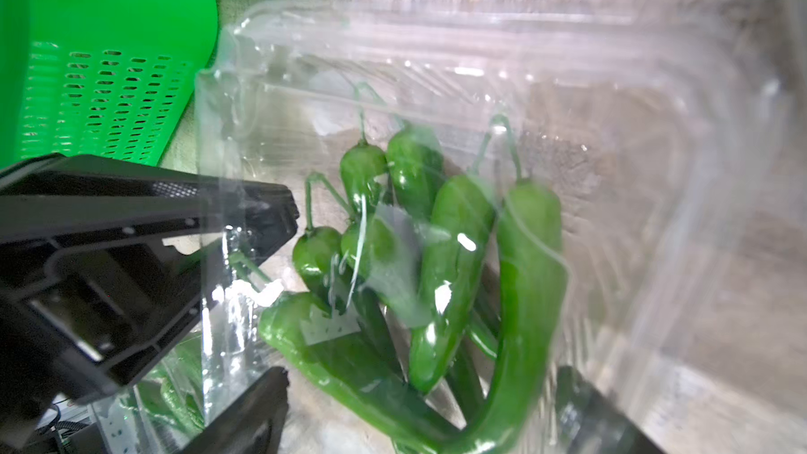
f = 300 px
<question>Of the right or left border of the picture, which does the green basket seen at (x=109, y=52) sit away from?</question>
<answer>right</answer>
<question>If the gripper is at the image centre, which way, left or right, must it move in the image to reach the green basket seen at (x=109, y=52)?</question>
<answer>left</answer>
